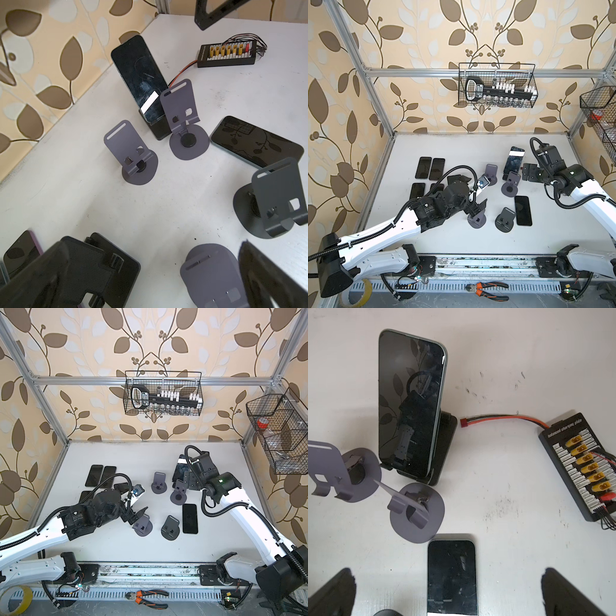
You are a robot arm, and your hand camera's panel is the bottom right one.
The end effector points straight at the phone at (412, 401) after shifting 0.037 metres left and 0.051 metres up.
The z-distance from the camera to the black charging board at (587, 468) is 0.287 metres.
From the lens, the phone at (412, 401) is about 0.216 metres away.
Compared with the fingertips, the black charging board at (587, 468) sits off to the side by 0.202 metres right.
